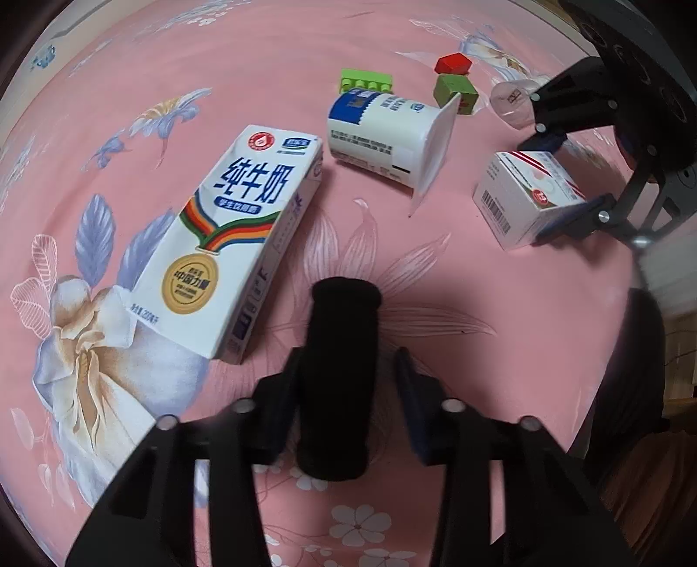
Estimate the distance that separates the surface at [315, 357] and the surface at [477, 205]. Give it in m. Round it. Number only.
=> 0.14
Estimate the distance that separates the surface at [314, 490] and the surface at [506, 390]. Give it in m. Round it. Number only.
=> 0.11
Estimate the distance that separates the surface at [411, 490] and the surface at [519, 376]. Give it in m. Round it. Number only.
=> 0.08
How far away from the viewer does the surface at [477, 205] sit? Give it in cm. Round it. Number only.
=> 15
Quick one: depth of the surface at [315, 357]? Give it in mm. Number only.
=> 99
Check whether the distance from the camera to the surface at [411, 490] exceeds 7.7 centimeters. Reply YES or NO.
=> YES.
